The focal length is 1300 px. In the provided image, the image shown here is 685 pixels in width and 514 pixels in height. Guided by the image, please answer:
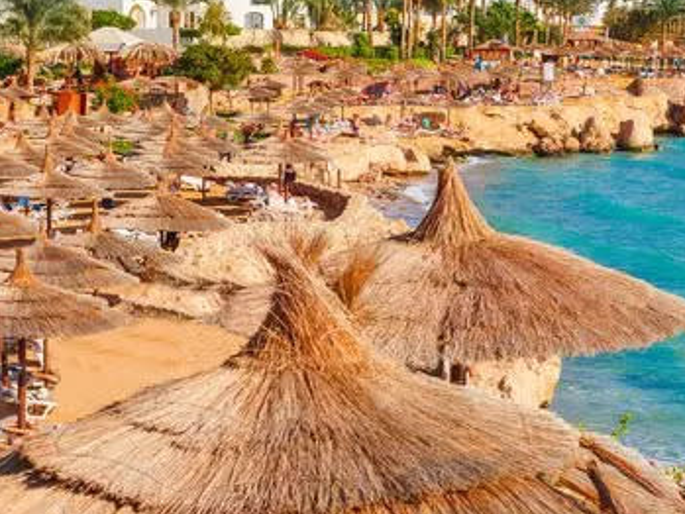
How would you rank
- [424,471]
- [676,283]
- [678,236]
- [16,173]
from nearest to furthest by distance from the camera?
[424,471] → [16,173] → [676,283] → [678,236]

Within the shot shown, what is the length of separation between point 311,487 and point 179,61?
5466 cm

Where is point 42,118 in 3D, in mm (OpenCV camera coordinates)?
(-9484, -4369, 41124)

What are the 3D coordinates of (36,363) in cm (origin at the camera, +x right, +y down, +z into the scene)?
(-451, 158, 1918)

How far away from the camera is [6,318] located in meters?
14.9

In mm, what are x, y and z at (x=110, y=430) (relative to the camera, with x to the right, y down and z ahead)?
(-1077, 807, 6054)

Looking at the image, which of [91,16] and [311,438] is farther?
[91,16]

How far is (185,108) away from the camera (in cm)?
5585

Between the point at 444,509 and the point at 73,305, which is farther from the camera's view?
the point at 73,305

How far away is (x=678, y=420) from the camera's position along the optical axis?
22.5m

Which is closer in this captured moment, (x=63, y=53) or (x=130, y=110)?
(x=130, y=110)

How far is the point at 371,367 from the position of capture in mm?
6227

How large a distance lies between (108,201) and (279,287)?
27.9 metres

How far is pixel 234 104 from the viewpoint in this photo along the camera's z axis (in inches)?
2504

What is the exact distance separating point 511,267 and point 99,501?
6131 mm

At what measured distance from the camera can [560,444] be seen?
6113 millimetres

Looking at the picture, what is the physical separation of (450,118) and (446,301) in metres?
57.1

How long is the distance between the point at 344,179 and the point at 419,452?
4310 cm

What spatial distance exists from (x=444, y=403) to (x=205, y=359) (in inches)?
596

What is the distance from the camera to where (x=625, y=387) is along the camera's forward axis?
24.8 meters

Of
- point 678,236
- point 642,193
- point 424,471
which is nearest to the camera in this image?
point 424,471

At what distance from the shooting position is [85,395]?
18048mm

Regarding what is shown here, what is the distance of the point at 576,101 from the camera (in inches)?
2980
